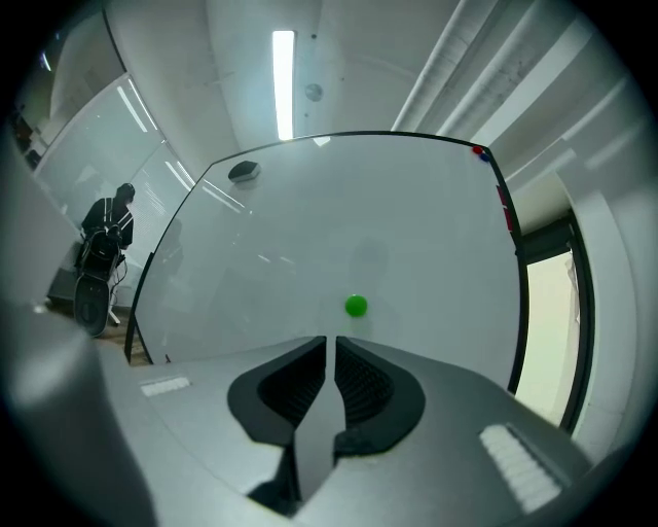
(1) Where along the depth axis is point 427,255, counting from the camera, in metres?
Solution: I'd say 0.210 m.
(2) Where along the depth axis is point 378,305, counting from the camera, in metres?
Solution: I'd say 0.203 m.
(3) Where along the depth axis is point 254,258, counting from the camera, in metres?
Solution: I'd say 0.295 m.
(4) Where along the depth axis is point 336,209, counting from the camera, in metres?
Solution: I'd say 0.288 m.
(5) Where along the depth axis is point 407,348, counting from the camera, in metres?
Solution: I'd say 0.171 m.
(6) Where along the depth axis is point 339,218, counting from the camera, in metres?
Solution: I'd say 0.277 m.
